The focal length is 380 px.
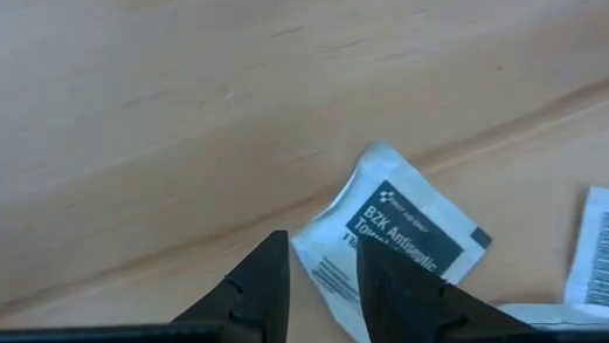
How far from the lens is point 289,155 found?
4.91 inches

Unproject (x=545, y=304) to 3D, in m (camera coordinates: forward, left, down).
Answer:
(0.131, -0.083, 0.046)

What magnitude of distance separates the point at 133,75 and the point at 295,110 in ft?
0.174

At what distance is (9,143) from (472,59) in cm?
15.4

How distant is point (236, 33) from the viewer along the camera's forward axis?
12.2cm

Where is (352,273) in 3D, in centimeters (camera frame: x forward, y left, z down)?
(12.7, -1.6, 3.4)

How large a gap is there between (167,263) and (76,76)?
0.220 ft

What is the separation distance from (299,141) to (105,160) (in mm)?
63

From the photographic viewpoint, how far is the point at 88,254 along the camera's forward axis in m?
0.121

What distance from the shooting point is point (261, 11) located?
0.122 metres

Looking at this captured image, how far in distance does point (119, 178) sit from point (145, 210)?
0.013 metres

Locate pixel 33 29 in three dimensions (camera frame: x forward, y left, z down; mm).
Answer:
(117, 86, -45)

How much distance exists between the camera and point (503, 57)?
0.423 ft

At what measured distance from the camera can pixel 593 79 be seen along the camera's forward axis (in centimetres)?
13.1

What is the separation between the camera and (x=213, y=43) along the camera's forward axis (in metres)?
0.122

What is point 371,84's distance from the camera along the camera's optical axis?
0.126 m

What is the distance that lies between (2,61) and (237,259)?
9.8 centimetres

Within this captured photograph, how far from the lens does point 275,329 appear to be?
0.072 metres
